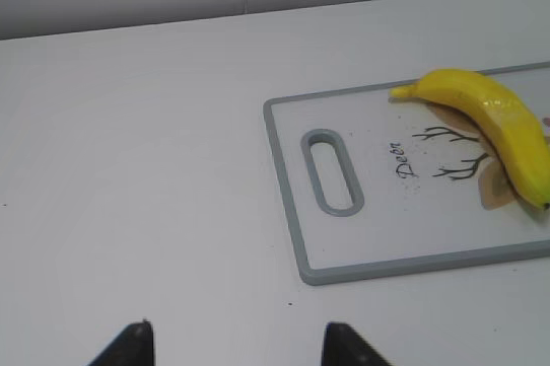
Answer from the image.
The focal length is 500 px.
Suppose you stand behind the camera facing the same way. Which shoulder, right or left, is the cutting board seen at (x=395, y=188) farther from?
Left.

Suppose the gripper grabbed at its current spot and missed the banana; from the camera's view, was the banana to the right or left of the miss?
Right.

If the robot grabbed at the view's centre and missed the banana, which way should the next attempt move, left or right?
Right.

Does the left side of the frame lie nearer to the cutting board seen at (x=395, y=188) than the right side does?
No.

